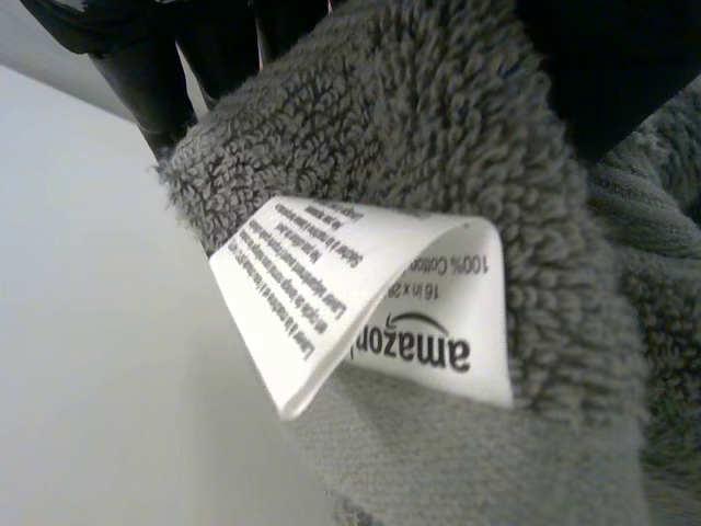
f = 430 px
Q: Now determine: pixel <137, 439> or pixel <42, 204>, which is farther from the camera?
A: Pixel <42, 204>
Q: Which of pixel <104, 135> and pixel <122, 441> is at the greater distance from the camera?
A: Pixel <104, 135>
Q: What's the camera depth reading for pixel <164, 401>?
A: About 13 inches
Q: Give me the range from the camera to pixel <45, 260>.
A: About 14 inches
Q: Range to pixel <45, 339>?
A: About 13 inches
